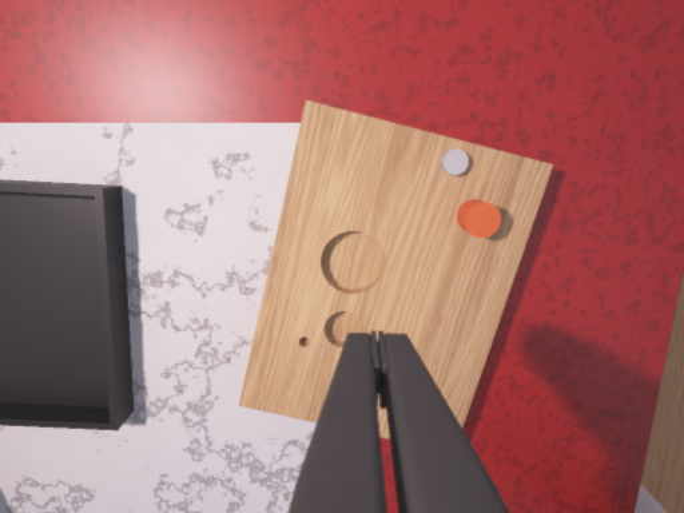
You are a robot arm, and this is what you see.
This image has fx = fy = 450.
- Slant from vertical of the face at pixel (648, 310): 90 degrees
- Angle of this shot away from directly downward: 13 degrees
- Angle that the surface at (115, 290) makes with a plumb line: 1 degree
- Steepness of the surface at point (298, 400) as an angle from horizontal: 0 degrees
